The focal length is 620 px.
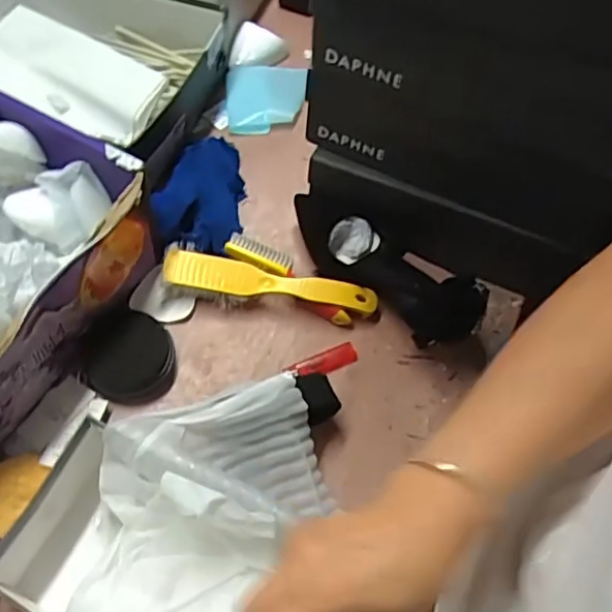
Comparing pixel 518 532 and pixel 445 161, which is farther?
pixel 445 161

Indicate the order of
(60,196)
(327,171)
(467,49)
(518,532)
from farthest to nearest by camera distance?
(327,171)
(60,196)
(467,49)
(518,532)

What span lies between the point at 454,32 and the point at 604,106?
0.394 ft

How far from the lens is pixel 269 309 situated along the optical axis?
0.681 metres

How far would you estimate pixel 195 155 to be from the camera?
27.71 inches

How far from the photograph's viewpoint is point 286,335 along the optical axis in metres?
0.659

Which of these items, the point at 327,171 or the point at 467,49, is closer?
the point at 467,49

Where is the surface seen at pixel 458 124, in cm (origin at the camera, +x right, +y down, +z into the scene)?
(12.5, -15.1, 56.0)

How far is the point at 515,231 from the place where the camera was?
629 mm

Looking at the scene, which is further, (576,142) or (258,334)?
(258,334)

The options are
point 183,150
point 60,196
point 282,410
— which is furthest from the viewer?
point 183,150

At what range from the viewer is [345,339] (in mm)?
658

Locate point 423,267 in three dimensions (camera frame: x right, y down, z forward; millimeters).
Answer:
(116, -37, 656)

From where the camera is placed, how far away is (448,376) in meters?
0.647

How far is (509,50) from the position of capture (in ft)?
1.583

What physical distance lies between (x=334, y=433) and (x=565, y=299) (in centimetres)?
29.1

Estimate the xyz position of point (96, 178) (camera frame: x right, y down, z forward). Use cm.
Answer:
(-20.8, -12.6, 59.8)

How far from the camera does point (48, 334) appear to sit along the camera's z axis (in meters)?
0.541

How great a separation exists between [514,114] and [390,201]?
0.161 m

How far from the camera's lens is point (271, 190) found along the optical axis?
757 millimetres

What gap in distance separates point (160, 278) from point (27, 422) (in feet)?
0.672

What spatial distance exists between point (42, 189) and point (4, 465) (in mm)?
278

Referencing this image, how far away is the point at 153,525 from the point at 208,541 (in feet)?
0.159
